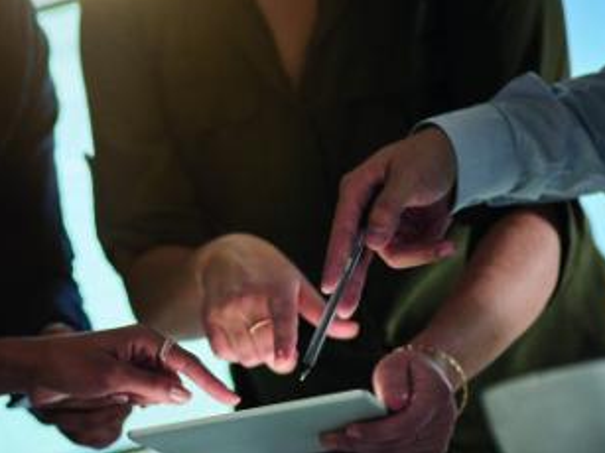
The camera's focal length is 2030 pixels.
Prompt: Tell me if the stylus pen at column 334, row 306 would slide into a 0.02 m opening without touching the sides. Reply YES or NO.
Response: YES

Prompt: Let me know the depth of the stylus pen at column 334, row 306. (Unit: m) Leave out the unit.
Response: 1.6

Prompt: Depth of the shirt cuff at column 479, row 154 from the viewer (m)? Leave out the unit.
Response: 1.6

